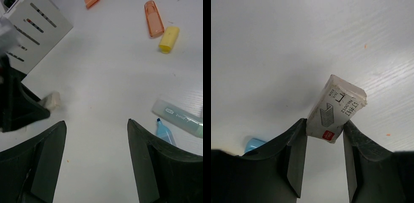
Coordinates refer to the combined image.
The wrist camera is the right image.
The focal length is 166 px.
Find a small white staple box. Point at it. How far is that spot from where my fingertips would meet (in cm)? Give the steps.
Where the fingertips would meet: pixel (325, 121), depth ≈ 14.9 cm
Small white staple box: pixel (337, 107), depth ≈ 12.3 cm
Forward = object depth - fingertip depth = 12.3 - 14.9 = -2.6 cm
Right of the fingertips ≈ 1.0 cm
Down from the fingertips ≈ -1.3 cm
Distance = √(forward² + right² + down²) = √((-2.6)² + 1.0² + (-1.3)²) = 3.1 cm
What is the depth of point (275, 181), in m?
0.066
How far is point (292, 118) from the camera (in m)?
0.199
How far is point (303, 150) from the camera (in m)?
0.124
